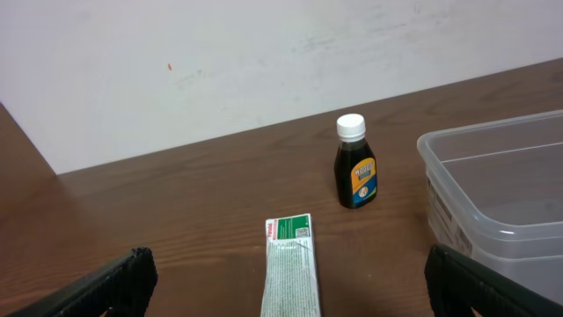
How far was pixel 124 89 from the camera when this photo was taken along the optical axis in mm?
571

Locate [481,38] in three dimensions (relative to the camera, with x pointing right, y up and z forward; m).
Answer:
(0.387, 0.237, 0.552)

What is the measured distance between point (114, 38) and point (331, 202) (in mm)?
493

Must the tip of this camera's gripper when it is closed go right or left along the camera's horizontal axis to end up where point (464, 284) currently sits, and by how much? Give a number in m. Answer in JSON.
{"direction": "right", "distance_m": 0.049}

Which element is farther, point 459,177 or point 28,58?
point 28,58

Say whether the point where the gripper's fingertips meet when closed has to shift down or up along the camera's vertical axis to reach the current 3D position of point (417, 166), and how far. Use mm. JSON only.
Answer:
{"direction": "up", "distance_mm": 23}

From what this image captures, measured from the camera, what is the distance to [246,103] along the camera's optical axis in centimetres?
59.8

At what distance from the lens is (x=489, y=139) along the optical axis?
267 millimetres

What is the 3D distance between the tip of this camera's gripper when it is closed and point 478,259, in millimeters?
168

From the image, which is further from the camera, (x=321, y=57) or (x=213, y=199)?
(x=321, y=57)

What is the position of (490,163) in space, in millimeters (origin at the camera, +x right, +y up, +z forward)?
(205, -4, 281)

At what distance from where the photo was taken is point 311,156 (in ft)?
1.571

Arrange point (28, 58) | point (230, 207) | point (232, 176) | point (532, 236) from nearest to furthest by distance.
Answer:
point (532, 236), point (230, 207), point (232, 176), point (28, 58)

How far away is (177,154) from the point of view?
1.986 ft

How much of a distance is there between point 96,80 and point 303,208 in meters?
0.490

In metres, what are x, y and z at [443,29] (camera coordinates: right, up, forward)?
(0.306, 0.248, 0.541)

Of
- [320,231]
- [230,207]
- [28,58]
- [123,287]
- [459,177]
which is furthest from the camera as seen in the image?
[28,58]

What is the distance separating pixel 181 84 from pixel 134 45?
0.352 ft

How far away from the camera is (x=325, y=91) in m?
0.592

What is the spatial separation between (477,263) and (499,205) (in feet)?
0.942

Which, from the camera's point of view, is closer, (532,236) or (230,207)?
(532,236)

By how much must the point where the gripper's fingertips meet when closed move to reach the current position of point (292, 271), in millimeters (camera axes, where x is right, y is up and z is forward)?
(9, -67, 161)

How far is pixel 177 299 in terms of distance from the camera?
0.295 meters

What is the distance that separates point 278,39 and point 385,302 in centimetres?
46.6

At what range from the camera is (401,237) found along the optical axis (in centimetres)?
29.8

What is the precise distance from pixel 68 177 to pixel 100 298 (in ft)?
2.370

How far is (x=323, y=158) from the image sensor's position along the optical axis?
1.528 feet
